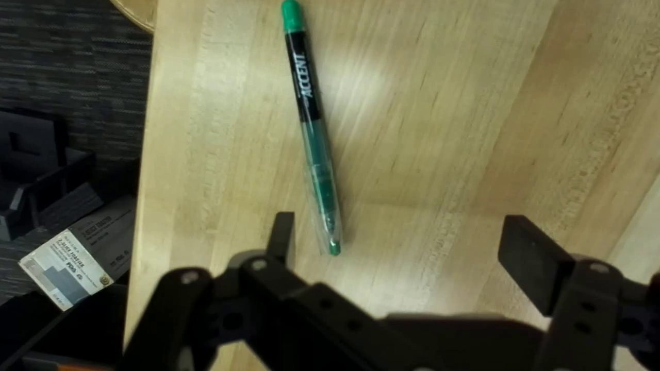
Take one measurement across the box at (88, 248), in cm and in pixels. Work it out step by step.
Real size ≈ 20.2 cm
Edge pixels: (72, 225), (111, 283)
Apparent size = √((111 − 72)² + (283 − 225)²) = 70 px
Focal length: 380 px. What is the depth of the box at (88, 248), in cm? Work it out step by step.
Depth = focal length × real size / apparent size = 380 × 20.2 / 70 = 109.7 cm
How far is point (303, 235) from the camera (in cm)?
22.2
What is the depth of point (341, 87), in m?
0.191
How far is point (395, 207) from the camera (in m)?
0.207
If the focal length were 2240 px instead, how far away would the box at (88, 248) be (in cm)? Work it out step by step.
Depth = focal length × real size / apparent size = 2240 × 20.2 / 70 = 646.4 cm
